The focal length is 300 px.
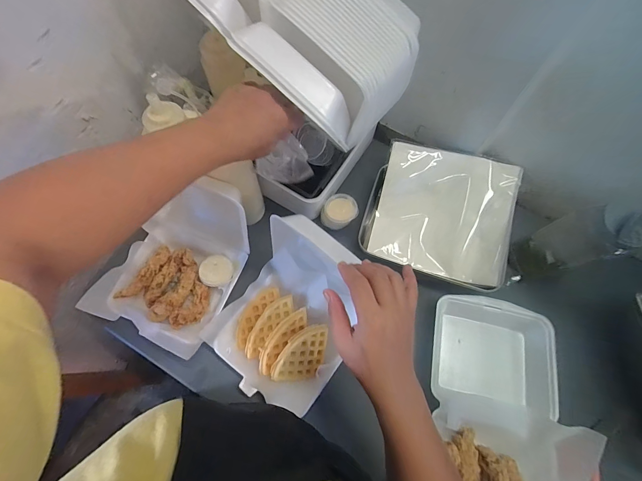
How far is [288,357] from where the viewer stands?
462 mm

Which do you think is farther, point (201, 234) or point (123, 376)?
point (123, 376)

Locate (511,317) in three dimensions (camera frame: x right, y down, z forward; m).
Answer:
(0.330, 0.133, 0.526)

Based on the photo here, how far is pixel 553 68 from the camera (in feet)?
1.35

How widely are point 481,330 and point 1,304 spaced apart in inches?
23.45

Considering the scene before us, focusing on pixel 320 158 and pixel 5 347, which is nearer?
pixel 5 347

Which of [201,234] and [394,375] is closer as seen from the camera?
[394,375]

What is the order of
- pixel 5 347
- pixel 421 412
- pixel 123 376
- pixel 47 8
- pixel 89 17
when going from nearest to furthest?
pixel 5 347
pixel 421 412
pixel 47 8
pixel 89 17
pixel 123 376

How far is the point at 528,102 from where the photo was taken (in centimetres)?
46.7

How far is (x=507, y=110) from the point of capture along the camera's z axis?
47.0cm

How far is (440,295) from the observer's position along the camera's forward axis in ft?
1.67

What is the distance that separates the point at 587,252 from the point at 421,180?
270mm

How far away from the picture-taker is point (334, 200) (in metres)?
0.56

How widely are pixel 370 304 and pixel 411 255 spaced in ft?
0.94

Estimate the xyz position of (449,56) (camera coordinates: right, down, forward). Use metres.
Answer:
(0.204, -0.292, 0.482)

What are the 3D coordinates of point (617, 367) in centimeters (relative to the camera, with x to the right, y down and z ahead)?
(49.5, 21.1, 50.7)

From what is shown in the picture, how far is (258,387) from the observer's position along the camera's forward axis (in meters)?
0.47

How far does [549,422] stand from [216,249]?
59.9 centimetres

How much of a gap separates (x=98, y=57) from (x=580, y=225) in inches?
32.14

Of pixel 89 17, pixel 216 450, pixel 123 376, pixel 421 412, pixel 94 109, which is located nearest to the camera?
pixel 421 412

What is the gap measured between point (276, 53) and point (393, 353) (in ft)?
1.13

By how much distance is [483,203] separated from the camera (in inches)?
21.84

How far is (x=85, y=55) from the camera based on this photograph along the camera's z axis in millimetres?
488
